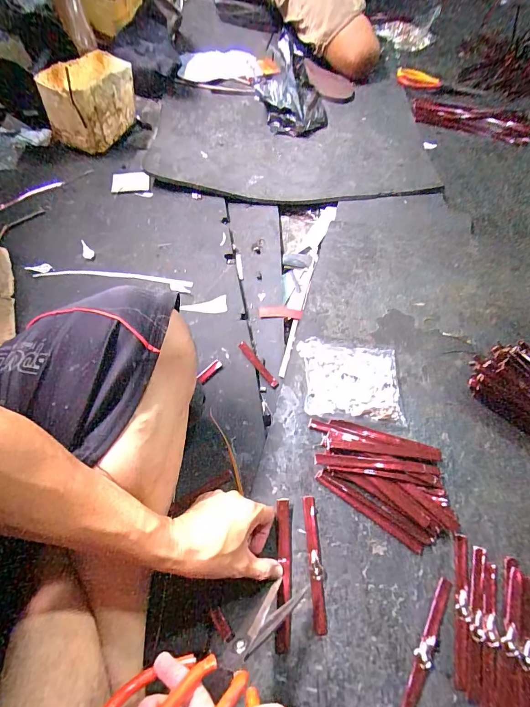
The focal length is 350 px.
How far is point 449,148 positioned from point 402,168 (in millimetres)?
129

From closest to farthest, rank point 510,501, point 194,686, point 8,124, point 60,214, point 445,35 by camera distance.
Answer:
1. point 194,686
2. point 510,501
3. point 60,214
4. point 8,124
5. point 445,35

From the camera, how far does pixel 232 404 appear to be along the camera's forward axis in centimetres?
52.2

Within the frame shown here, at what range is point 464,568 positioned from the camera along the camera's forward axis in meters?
0.410

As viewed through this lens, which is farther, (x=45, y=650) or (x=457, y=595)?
(x=457, y=595)

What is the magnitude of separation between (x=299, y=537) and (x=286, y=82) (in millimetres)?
961

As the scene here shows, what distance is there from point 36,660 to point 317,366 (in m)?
0.431

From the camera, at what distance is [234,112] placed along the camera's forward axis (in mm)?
881

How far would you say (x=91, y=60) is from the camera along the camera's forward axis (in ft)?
2.347

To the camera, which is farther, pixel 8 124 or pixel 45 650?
pixel 8 124

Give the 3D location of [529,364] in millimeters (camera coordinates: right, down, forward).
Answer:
(363, 15, 483)

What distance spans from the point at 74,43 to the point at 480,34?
1055mm

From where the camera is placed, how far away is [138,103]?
83.0 centimetres

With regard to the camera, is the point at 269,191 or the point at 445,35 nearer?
the point at 269,191

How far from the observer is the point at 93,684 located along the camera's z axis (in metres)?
0.325

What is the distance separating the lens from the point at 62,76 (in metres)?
0.660

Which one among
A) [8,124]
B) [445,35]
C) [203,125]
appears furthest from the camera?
[445,35]

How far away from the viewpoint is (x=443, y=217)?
674 mm

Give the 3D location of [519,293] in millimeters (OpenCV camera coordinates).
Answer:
(419, -99, 582)

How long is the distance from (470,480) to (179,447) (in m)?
0.371

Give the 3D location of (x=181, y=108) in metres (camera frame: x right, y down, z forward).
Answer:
(-0.214, -0.625, 0.901)

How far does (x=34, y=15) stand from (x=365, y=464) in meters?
1.212

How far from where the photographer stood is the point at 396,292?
601 mm
